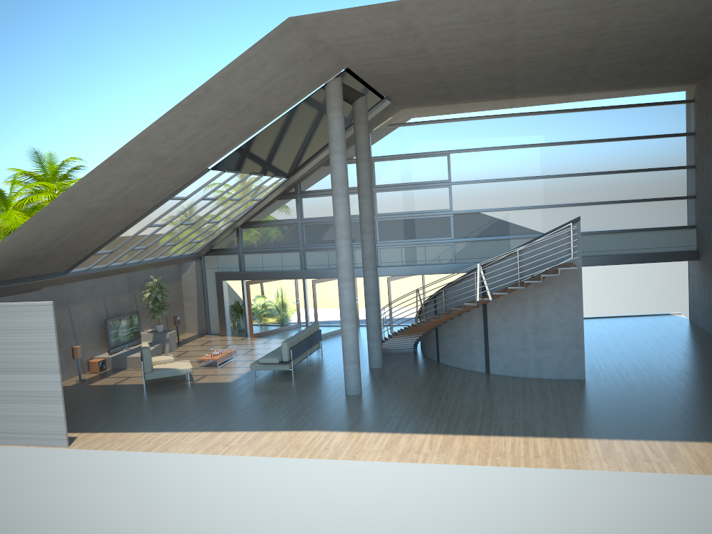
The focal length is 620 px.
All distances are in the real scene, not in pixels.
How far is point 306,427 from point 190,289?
40.1 ft

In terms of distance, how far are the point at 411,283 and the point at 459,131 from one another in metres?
5.09

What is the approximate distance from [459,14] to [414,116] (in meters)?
10.6

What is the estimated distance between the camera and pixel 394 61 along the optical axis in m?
12.9

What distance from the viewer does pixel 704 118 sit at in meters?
17.3

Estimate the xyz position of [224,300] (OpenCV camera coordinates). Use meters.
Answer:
(-4.63, 1.16, 21.67)

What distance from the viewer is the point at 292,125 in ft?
47.4

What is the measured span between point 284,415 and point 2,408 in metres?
5.39

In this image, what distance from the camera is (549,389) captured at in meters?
13.2

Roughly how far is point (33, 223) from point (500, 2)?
29.8 ft

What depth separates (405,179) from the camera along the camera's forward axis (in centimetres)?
1934

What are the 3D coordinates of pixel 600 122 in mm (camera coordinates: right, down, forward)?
(7330, -4327, 18494)

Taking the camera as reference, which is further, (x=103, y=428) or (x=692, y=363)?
(x=692, y=363)

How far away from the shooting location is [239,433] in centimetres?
1171

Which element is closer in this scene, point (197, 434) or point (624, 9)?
point (624, 9)

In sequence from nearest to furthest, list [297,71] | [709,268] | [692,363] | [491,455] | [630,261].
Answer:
[491,455] → [297,71] → [692,363] → [709,268] → [630,261]

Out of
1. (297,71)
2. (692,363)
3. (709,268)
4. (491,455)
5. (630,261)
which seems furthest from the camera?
(630,261)

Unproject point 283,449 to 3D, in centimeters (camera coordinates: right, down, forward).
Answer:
(-127, 318, 1075)

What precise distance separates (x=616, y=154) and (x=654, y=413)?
381 inches

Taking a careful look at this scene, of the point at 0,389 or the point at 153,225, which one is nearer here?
the point at 0,389

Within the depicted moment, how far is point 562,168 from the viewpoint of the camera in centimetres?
1868

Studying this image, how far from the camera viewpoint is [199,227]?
18.4m

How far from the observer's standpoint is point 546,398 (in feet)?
41.5
